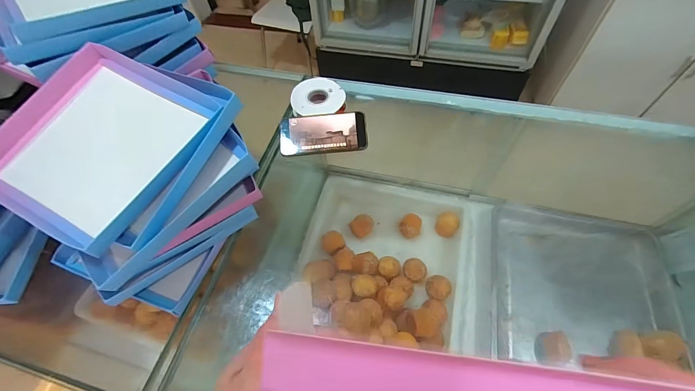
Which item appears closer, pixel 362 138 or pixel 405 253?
pixel 362 138

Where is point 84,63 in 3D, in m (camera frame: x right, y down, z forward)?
(-0.370, -0.186, 0.458)

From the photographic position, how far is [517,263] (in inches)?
32.08

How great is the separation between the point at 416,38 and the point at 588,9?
2.471 feet

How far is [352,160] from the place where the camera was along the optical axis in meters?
1.807

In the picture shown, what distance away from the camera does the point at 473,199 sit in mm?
917

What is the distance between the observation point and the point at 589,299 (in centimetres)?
76.2

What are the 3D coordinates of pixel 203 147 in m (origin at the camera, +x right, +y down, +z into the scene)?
(-0.182, -0.061, 0.411)

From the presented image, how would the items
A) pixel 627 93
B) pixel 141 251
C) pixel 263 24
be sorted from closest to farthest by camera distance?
pixel 141 251 < pixel 627 93 < pixel 263 24

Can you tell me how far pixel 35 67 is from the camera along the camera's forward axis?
44.8 cm

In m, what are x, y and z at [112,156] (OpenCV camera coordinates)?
(-0.364, -0.061, 0.504)

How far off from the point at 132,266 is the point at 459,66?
1797 millimetres

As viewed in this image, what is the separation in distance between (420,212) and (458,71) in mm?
1228

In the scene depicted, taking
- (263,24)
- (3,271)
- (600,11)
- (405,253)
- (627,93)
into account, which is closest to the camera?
(3,271)

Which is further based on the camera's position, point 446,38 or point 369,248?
point 446,38

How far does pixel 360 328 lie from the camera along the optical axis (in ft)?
1.930

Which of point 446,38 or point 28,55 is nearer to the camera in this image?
point 28,55

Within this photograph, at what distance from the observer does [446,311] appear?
2.389ft

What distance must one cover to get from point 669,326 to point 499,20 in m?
1.449

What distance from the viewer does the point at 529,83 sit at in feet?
6.379

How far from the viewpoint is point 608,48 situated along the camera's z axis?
1451mm

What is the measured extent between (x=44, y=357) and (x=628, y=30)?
225.7cm

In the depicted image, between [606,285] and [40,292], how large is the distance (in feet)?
4.292
